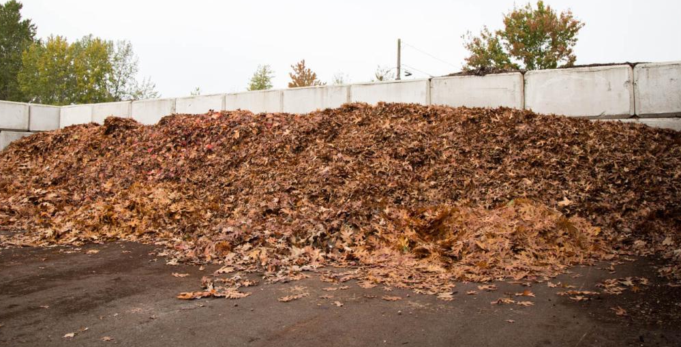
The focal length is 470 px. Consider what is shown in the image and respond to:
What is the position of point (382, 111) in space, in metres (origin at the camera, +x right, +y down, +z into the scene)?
(0.72, -1.08, 8.19)

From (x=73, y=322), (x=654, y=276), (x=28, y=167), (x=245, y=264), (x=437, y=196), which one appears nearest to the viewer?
(x=73, y=322)

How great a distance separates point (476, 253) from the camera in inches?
187

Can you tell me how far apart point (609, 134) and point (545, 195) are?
5.75ft

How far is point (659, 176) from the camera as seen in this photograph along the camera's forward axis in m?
6.07

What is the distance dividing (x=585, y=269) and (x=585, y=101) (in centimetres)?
399

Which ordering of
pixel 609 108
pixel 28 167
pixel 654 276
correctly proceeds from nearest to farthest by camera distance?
pixel 654 276 → pixel 609 108 → pixel 28 167

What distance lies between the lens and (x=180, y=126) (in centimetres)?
944

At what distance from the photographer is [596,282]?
403 cm

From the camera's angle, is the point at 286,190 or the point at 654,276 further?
the point at 286,190

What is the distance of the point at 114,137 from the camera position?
32.7ft

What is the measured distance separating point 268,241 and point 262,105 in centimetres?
525

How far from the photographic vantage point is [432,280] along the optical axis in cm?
419

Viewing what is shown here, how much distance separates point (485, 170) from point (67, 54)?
43967 millimetres

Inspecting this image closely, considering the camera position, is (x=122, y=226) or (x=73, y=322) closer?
(x=73, y=322)

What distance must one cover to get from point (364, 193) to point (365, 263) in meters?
1.47

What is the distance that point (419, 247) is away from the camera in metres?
4.93

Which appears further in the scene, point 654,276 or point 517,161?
point 517,161

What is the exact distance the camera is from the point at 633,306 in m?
3.43

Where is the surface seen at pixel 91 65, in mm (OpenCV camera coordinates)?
(-21573, -9393, 40154)

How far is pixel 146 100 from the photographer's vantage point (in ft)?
38.2

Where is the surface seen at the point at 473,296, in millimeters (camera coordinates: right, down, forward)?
(1065, 989, 3787)

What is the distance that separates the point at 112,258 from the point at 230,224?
4.61 feet
